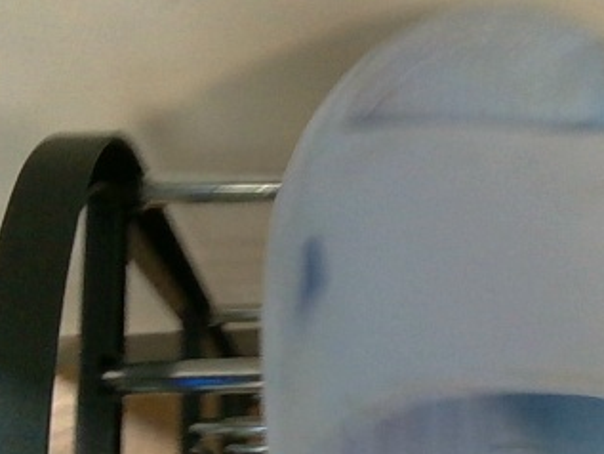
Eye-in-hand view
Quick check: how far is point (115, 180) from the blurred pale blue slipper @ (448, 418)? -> 10.4 cm
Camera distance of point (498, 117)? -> 19.1 cm
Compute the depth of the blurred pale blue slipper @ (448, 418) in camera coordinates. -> 18.7 cm
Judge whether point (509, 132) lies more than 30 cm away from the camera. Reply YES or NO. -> NO
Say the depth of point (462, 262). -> 16.9 cm
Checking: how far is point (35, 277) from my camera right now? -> 16.6 cm
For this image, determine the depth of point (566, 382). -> 15.5 cm
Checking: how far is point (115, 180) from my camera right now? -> 19.9 cm
